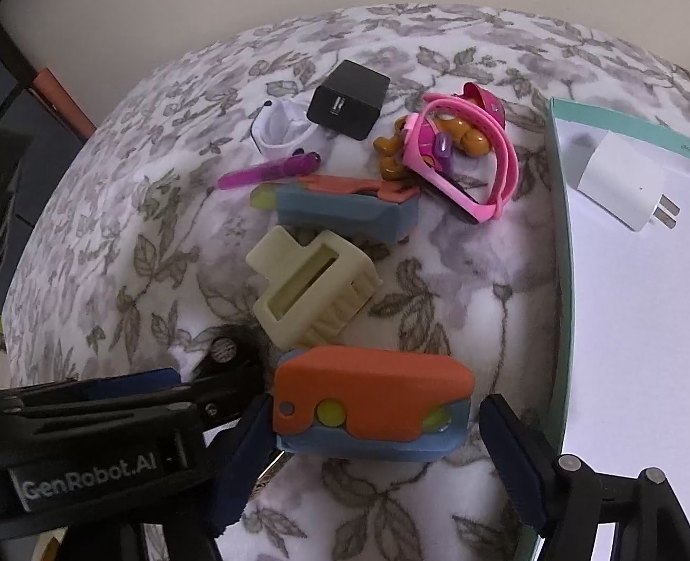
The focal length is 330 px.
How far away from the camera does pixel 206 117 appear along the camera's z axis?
297 mm

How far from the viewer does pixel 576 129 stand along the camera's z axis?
0.143 metres

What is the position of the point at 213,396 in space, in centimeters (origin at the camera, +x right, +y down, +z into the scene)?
(-4.7, 4.0, 10.3)

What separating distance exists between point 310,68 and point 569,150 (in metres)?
0.247

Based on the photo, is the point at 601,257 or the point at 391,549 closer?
the point at 391,549

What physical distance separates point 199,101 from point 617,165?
16.38 inches

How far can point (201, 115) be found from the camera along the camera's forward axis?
1.003 feet

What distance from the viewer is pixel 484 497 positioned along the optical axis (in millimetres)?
99

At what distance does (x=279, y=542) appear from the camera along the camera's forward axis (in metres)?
0.113

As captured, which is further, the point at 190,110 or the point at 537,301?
the point at 190,110

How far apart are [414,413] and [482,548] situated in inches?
2.80

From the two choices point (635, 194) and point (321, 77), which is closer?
point (635, 194)

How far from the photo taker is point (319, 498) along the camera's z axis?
0.119 meters

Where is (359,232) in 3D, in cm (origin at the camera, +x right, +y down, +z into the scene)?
(0.6, -2.1, 14.0)

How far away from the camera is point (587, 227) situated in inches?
5.04

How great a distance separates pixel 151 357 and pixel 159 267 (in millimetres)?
68

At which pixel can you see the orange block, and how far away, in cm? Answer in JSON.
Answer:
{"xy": [371, 402], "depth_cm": 10.2}

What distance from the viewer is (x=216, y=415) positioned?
0.341ft
